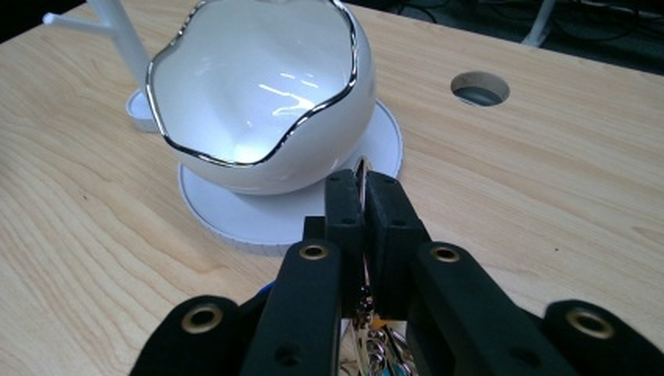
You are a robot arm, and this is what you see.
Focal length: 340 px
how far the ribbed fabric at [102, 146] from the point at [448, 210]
no ribbed fabric in this image
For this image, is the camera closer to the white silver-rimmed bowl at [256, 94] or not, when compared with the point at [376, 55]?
yes
